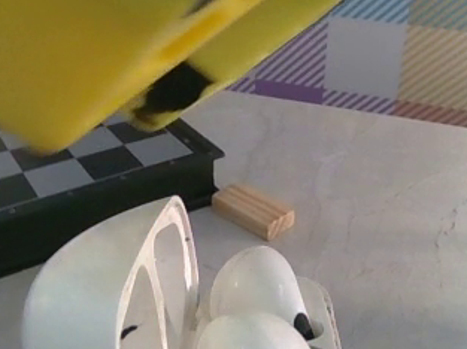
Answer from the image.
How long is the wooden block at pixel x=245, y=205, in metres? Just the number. 0.064
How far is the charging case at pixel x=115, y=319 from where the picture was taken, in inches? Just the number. 2.3
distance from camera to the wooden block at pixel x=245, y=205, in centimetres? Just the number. 44.6
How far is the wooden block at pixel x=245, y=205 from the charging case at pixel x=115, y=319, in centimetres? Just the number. 38.9
